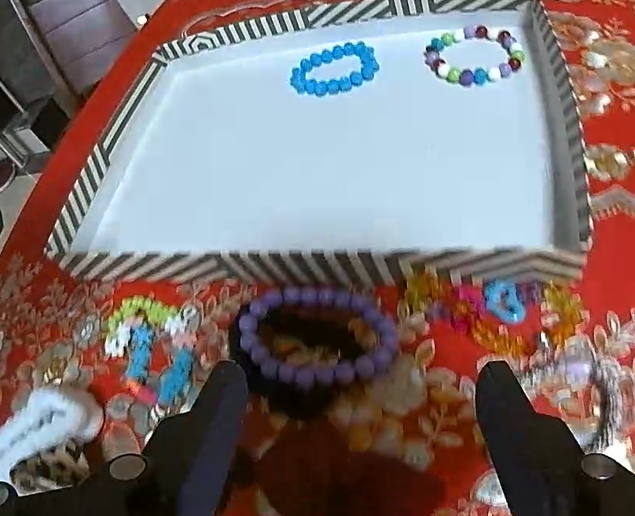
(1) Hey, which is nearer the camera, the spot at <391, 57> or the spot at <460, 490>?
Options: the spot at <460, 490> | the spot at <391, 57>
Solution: the spot at <460, 490>
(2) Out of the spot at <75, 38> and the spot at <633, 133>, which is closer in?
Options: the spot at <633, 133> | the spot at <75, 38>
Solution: the spot at <633, 133>
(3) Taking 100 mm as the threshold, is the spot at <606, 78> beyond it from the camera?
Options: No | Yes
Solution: Yes
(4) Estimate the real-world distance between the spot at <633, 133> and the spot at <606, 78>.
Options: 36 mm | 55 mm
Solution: 55 mm
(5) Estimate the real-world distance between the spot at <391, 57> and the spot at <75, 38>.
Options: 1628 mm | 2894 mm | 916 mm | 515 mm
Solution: 916 mm
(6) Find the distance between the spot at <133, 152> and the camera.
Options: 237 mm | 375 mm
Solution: 375 mm
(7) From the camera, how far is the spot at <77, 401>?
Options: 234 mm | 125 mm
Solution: 234 mm
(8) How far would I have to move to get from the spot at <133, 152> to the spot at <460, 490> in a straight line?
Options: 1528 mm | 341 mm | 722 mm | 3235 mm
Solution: 341 mm
